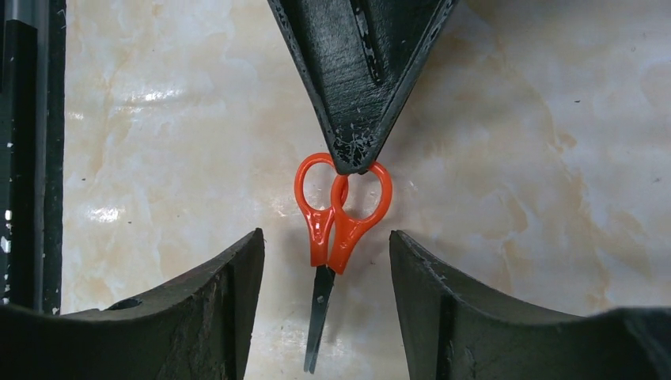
Find the depth of the orange handle located at (320, 218).

14.3 centimeters

